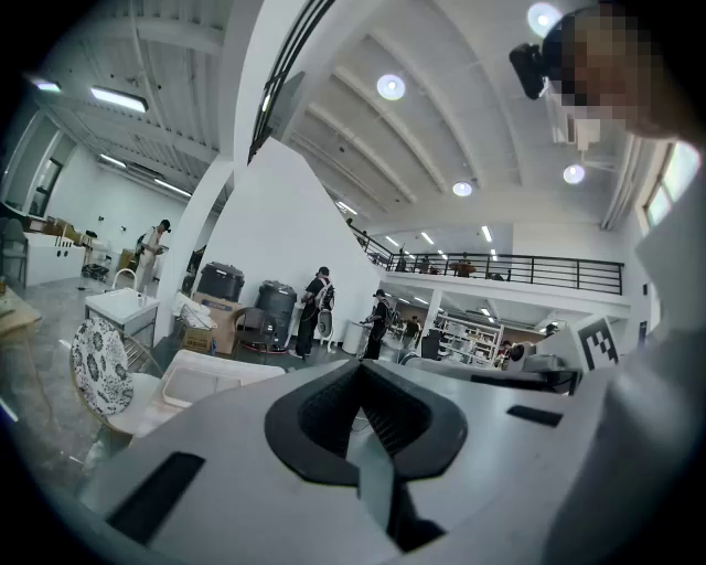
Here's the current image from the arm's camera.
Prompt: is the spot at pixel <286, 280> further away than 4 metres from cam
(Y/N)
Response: N.

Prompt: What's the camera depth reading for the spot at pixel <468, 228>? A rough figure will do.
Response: 5.8 metres.

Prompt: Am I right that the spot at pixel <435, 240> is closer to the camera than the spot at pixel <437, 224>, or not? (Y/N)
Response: N.

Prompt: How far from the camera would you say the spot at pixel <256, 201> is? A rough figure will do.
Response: 2.4 metres.

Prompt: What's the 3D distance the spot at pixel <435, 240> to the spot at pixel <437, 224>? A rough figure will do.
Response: 2.1 metres.

